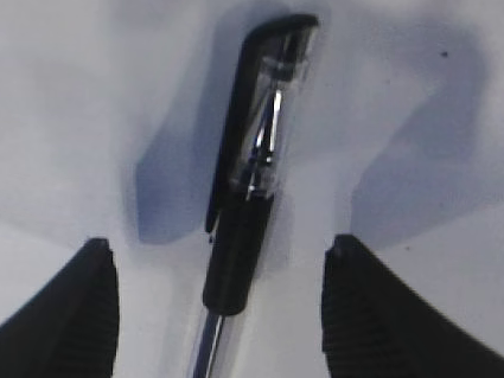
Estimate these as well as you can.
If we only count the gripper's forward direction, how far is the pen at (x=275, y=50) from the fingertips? 0.6 cm
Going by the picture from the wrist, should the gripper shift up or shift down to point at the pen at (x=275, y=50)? up
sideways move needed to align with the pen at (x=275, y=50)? right 1.1 cm
